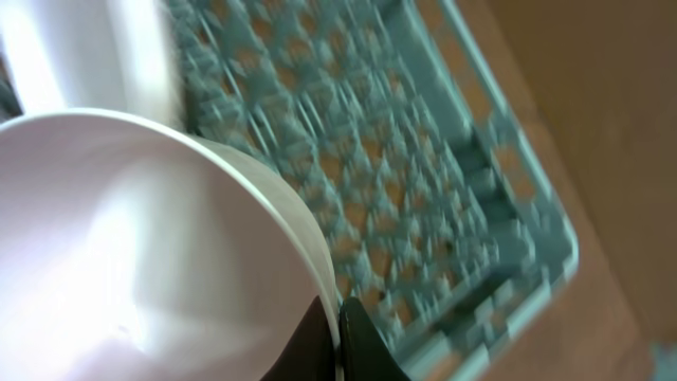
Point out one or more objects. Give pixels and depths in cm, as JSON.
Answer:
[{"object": "small pinkish-white round plate", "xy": [148, 233], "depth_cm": 12.9}]

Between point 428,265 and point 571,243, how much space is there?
0.436 ft

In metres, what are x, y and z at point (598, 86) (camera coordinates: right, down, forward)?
(0.335, -0.131, 0.433)

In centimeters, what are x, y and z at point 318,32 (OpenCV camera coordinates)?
(-1.7, -16.0, 34.9)

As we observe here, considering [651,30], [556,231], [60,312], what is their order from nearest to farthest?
[60,312] → [556,231] → [651,30]

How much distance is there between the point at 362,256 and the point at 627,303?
1.470ft

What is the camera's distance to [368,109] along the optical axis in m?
0.356

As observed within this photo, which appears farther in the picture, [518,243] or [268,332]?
[518,243]

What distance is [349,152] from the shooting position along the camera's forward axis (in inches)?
13.21

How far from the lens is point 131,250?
0.129 m

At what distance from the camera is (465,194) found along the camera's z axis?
382 mm

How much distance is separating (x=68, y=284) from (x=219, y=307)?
0.052 meters

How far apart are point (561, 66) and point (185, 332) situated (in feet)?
1.754

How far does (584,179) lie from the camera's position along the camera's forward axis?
48.2 cm

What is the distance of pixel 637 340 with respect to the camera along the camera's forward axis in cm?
48.3

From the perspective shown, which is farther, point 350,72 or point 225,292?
point 350,72

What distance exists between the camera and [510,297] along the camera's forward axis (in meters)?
0.304

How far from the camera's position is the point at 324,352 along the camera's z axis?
6.5cm
